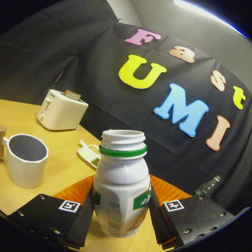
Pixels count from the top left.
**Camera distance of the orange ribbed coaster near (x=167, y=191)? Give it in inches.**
The depth is 3.6 inches.

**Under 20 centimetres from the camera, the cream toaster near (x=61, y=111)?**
No

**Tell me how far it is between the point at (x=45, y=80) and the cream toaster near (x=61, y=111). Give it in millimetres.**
approx 628 millimetres

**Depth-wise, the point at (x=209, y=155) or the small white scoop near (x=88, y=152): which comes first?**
That would be the small white scoop near (x=88, y=152).

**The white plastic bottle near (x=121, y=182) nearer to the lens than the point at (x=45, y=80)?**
Yes

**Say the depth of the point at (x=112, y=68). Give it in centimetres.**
That's 73.8 centimetres.

